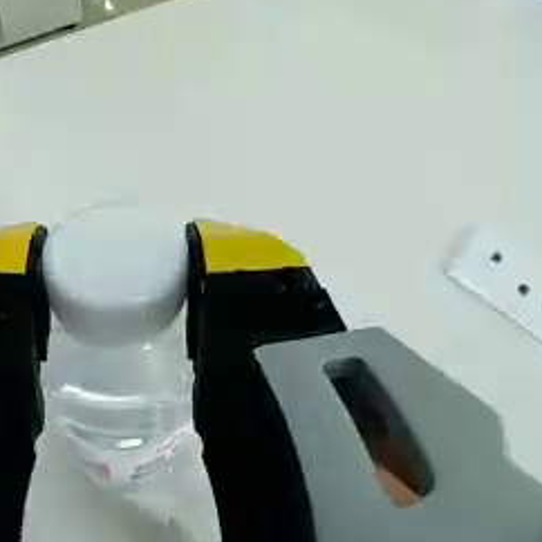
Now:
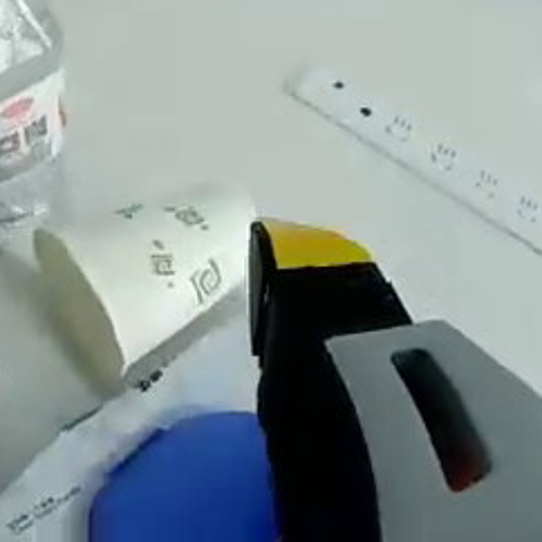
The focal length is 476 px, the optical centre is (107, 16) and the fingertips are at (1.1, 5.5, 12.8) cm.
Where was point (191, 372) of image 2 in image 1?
out of view
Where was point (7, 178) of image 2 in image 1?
[139, 479]
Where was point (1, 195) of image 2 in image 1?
[129, 484]
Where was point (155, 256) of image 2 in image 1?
out of view
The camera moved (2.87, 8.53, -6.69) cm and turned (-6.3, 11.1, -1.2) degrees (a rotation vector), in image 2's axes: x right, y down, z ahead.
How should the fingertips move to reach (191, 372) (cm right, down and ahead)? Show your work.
In image 1: out of view, so can't triangulate
Depth by eye ≈ 16.1 cm
Right of the camera ≈ 3.6 cm
Down from the camera ≈ 15.4 cm
Offset = (right, down, depth) - fingertips = (3.6, 15.4, 16.1) - (1.1, 5.5, 12.8) = (2.5, 9.9, 3.3) cm
Is that point where the fingertips would close? no
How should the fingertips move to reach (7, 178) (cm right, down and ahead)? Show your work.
In image 1: (139, 479)
Lens distortion: too large to triangulate
Depth by eye ≈ 19.4 cm
Right of the camera ≈ -4.3 cm
Down from the camera ≈ 7.0 cm
Offset = (right, down, depth) - fingertips = (-4.3, 7.0, 19.4) - (1.1, 5.5, 12.8) = (-5.4, 1.5, 6.6) cm
Is that point where the fingertips would close? no
